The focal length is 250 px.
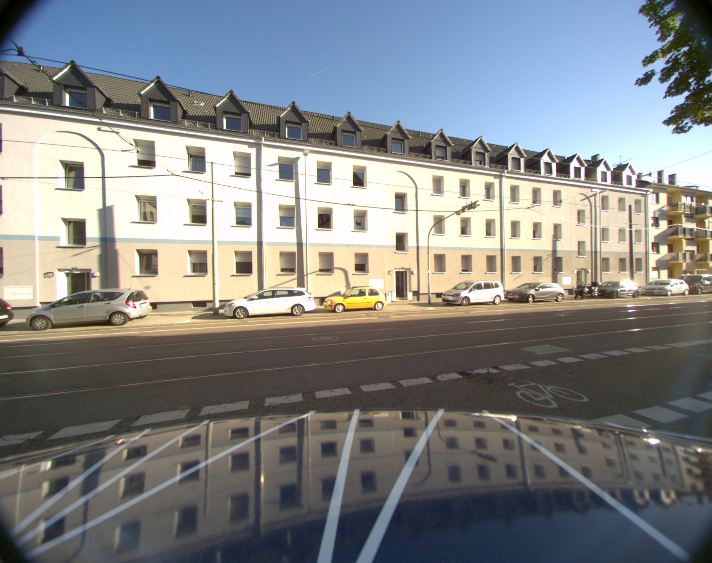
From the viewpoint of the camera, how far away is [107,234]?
13.6 m

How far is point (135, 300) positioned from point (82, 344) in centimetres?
474

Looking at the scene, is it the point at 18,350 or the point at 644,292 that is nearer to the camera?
the point at 18,350

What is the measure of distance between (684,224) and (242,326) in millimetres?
45792

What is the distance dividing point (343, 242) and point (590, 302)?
16.3 meters

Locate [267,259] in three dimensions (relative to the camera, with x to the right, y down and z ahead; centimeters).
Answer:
(-570, -157, 1593)

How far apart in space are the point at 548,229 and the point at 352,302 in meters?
20.7

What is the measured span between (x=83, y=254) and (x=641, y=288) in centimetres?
4209

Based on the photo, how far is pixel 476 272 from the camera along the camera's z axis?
20540mm

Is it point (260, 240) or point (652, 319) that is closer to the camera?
point (652, 319)

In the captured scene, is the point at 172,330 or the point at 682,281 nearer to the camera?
the point at 172,330

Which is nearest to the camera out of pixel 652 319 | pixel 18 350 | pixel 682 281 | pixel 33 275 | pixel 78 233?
pixel 18 350

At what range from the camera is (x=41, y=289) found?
12.9m

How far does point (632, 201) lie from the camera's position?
2627cm

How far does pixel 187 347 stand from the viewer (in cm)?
706

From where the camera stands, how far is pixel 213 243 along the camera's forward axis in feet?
43.8

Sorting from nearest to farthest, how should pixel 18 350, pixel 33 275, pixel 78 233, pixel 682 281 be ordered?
pixel 18 350
pixel 33 275
pixel 78 233
pixel 682 281

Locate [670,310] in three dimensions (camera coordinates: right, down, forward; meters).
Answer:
(14.22, 1.18, 11.36)

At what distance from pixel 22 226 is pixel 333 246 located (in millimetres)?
15931

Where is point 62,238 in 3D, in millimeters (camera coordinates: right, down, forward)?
(-15602, -2435, 13226)

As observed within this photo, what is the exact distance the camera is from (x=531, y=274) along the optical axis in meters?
22.3

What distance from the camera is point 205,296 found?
14956mm

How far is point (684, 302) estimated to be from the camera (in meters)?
14.2
